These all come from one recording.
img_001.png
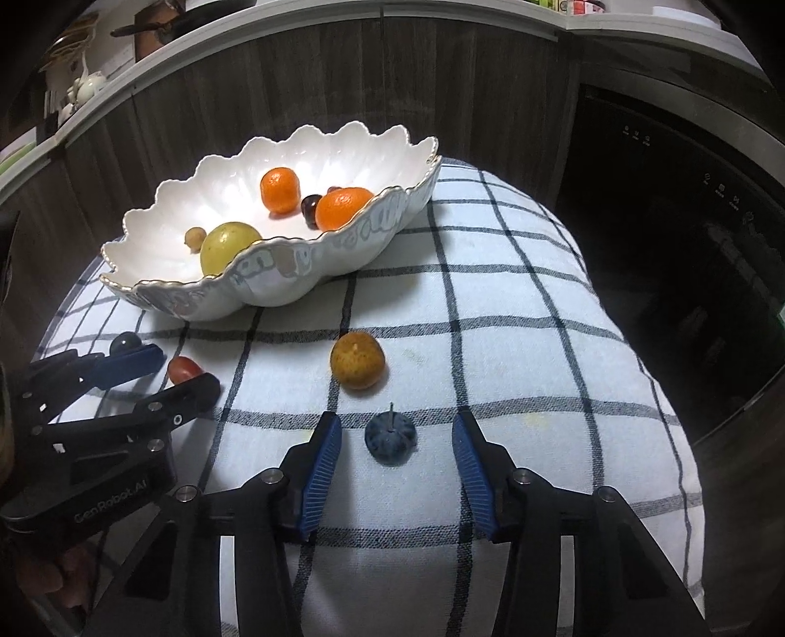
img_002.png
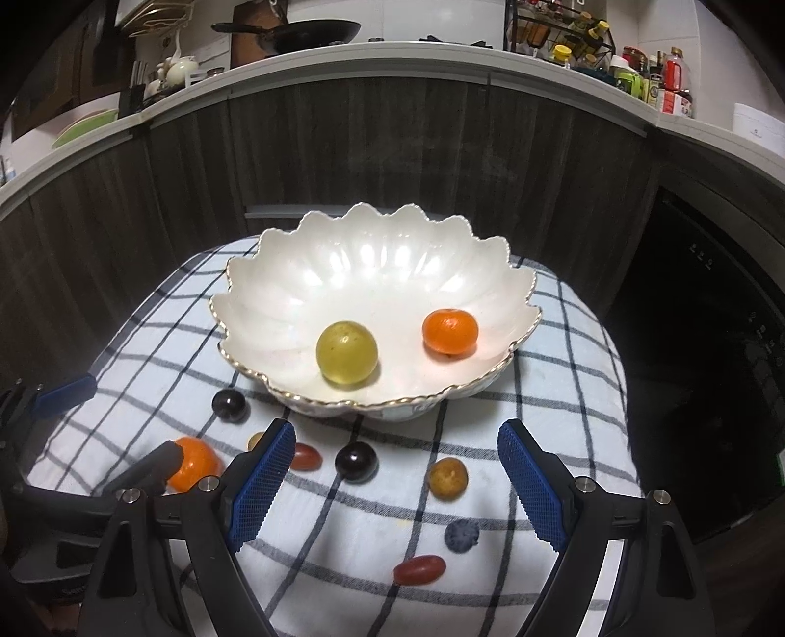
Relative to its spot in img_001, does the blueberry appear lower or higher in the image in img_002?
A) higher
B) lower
B

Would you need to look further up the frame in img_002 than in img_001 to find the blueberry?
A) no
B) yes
A

